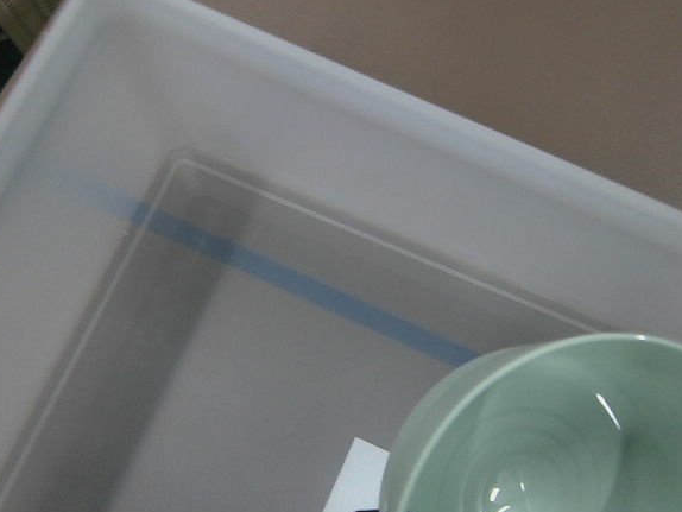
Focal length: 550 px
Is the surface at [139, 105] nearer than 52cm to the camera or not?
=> yes
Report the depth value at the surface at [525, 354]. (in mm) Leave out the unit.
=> 172
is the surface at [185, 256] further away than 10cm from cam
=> yes
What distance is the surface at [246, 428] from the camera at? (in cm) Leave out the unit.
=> 23.1
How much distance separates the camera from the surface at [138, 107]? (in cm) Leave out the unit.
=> 21.0
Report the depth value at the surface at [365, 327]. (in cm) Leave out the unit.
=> 24.4
